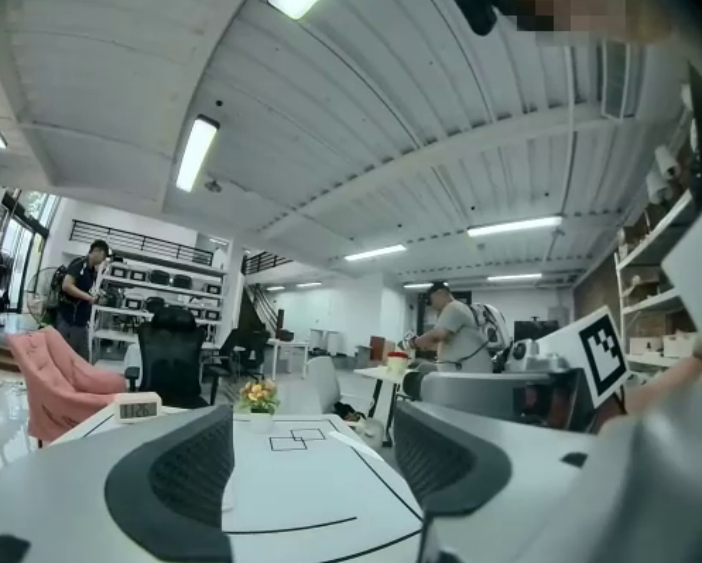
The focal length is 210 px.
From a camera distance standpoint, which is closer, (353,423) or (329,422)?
(329,422)

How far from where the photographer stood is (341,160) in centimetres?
223.1

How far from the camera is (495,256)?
4283 millimetres

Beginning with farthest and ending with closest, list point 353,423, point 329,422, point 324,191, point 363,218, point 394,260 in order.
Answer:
point 394,260, point 363,218, point 324,191, point 353,423, point 329,422

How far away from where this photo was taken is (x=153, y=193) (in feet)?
7.658

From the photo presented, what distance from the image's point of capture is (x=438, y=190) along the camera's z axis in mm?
2615

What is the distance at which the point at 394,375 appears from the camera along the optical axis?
1.784 m

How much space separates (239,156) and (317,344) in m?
4.302

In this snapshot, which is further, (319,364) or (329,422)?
(319,364)

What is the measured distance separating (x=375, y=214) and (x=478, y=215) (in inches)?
61.59

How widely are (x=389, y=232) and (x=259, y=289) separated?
3999 millimetres

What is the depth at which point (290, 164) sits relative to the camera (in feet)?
7.447

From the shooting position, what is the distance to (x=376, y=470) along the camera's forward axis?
398 millimetres

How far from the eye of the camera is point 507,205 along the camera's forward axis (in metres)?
2.671

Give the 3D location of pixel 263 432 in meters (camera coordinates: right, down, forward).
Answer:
(-0.242, 0.434, 0.489)

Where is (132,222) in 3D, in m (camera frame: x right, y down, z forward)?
(-6.698, -2.095, 4.575)

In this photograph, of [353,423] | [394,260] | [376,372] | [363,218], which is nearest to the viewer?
[353,423]

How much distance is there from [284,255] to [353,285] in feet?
5.767

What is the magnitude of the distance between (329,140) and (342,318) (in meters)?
3.868

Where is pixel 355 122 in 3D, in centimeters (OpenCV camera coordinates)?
(7.8, -144.7, 174.8)

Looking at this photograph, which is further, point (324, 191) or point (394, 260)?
point (394, 260)

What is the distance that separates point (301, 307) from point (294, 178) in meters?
3.643

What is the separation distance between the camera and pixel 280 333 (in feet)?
12.549
